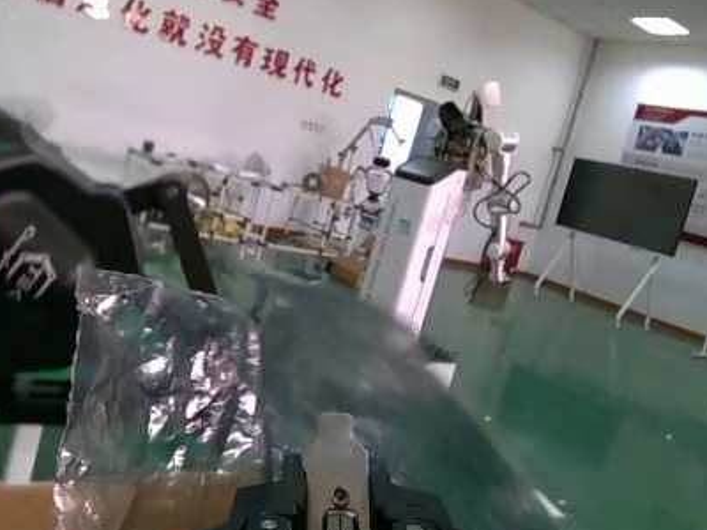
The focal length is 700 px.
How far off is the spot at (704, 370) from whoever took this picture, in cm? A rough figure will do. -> 642 centimeters
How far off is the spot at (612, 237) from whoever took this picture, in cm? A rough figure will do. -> 774 centimeters
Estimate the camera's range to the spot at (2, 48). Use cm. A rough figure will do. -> 516 centimeters
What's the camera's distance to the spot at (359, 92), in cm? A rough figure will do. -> 692 centimeters
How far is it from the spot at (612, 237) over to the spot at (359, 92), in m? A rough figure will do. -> 3.20 meters
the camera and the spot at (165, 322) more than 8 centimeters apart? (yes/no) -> yes
